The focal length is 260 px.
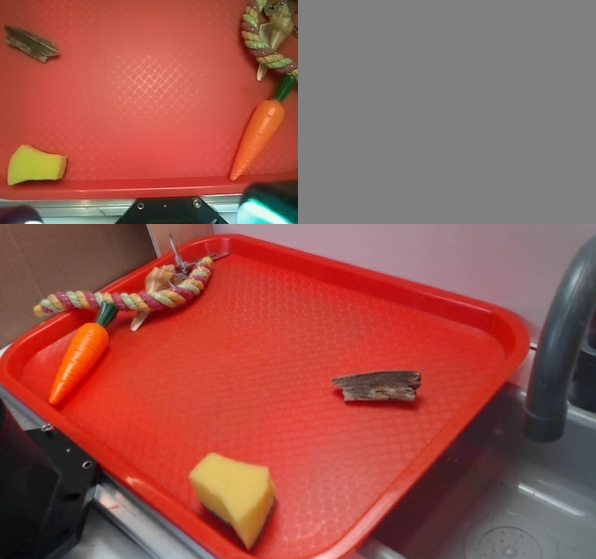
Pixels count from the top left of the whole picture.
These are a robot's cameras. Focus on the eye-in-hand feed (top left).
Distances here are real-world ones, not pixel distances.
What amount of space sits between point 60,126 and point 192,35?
7.22 inches

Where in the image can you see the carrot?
(259,137)

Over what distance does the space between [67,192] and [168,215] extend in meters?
0.108

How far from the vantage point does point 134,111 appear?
290 millimetres

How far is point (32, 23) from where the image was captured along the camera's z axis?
30.3 centimetres

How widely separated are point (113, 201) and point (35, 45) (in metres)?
0.199

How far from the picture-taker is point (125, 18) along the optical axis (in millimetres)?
305

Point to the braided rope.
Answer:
(276,57)

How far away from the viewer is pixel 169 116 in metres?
0.290

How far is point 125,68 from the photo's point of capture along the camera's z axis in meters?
0.297

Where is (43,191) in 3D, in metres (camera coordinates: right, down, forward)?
(-0.112, 0.083, 0.262)

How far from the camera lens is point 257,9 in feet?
0.945

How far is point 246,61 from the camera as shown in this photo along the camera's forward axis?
299 mm

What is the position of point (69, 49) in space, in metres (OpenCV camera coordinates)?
(-0.092, -0.073, 0.300)

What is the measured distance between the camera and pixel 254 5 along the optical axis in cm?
28.9

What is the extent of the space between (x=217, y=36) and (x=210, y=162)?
0.478ft
